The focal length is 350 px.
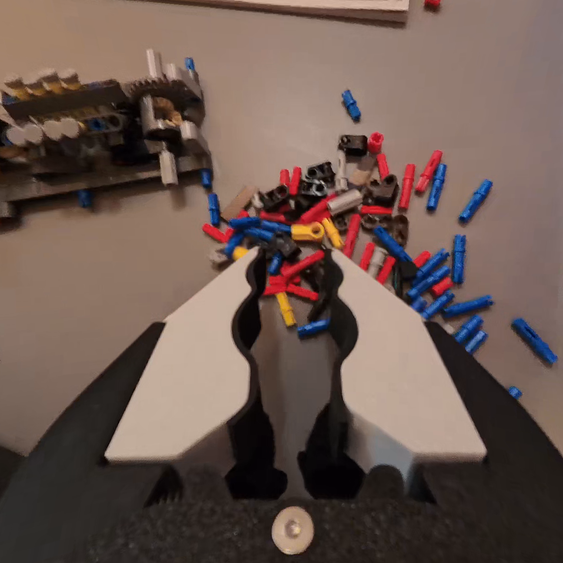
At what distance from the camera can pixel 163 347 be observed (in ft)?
0.287

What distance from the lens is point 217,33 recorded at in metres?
0.207

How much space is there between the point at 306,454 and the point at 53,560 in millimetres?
123

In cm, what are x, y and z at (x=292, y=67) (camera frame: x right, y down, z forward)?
(0.7, -11.9, 19.8)

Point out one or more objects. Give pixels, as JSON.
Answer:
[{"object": "chassis", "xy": [53, 142]}]

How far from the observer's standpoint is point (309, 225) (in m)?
0.173

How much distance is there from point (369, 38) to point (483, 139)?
85 mm

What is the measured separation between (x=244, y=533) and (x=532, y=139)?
217 millimetres

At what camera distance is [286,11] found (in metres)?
0.207

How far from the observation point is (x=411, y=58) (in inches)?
7.57

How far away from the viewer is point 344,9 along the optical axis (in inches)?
7.77

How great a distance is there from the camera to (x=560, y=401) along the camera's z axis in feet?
0.500

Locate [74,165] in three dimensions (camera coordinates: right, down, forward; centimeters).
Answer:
(-10.4, -5.9, 18.6)

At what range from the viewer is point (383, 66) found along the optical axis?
19.3cm
